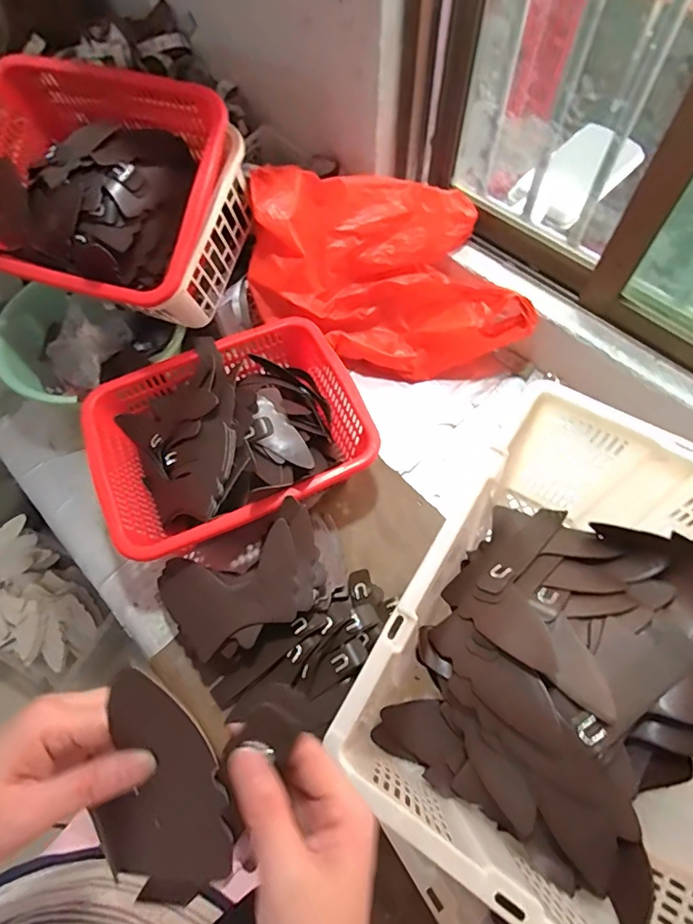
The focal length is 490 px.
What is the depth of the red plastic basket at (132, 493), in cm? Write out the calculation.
Edges: (94, 488), (355, 384)
Actual size ≈ 43.2 cm
Size in pixels = √((355 - 94)² + (488 - 384)²) = 281 px
Depth = focal length · actual size / size in pixels = 490 · 43.2 / 281 = 75.3 cm
